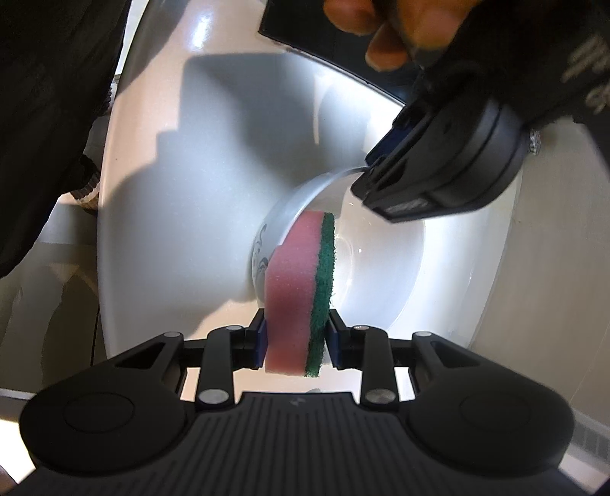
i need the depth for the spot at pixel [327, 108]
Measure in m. approx. 0.266 meters
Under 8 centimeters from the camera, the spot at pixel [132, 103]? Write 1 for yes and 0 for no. 0
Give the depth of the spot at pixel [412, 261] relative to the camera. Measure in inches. approx. 9.2 inches
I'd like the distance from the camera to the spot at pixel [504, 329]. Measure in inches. approx. 17.2 inches
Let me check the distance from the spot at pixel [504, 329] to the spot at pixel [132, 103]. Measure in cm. approx. 66.8 centimeters
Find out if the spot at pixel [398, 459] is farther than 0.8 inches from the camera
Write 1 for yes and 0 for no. 1
